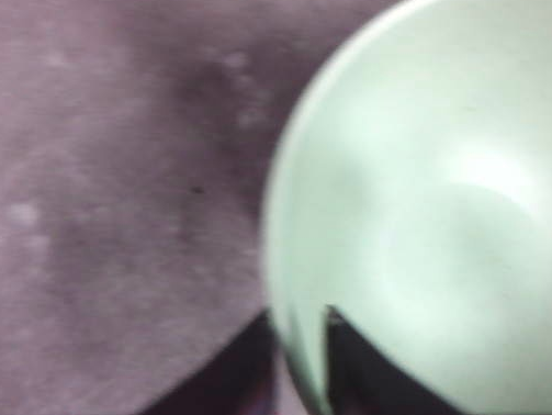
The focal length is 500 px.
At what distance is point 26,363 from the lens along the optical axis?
237mm

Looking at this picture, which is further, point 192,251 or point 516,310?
point 192,251

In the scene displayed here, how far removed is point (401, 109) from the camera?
0.18m

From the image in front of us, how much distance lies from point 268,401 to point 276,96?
0.18 metres

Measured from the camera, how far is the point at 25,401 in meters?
0.23

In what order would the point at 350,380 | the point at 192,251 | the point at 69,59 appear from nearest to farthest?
the point at 350,380, the point at 192,251, the point at 69,59

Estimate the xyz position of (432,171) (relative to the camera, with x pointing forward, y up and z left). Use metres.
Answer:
(0.195, 0.014, -0.062)

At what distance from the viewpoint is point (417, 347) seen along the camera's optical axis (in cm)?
18.3

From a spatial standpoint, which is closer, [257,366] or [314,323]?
[257,366]

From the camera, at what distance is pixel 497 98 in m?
0.18

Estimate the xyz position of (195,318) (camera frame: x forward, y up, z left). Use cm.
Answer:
(23.5, -5.2, 3.7)

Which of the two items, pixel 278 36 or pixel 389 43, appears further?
pixel 278 36

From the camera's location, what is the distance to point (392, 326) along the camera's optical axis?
185 mm

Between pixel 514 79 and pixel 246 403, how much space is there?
146mm

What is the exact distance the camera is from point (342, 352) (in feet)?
0.33

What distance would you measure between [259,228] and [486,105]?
0.379 feet

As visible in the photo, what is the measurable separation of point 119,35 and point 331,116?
0.15 meters

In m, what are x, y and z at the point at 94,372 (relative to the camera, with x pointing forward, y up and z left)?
(0.233, -0.076, 0.083)

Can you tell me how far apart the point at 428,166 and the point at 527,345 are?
0.250ft

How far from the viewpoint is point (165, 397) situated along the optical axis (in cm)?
8.7

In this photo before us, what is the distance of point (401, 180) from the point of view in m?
0.19

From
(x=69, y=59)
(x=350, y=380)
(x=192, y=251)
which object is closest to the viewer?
(x=350, y=380)

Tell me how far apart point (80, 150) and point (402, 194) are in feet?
0.53
